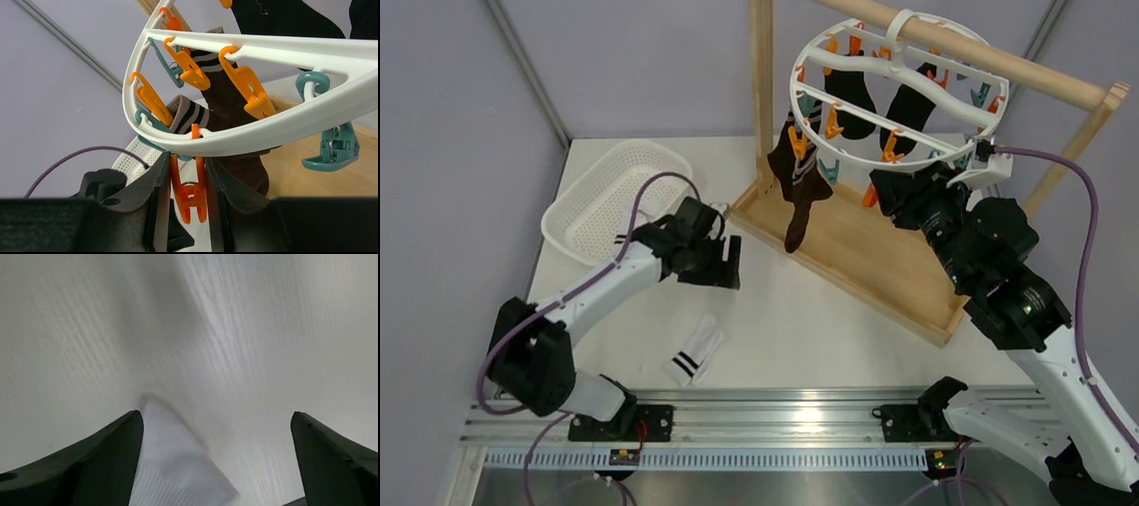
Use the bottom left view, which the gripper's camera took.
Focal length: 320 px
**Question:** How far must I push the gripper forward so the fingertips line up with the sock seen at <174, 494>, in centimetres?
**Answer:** 1.9 cm.

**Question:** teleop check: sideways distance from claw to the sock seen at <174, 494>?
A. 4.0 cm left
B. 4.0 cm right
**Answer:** A. 4.0 cm left

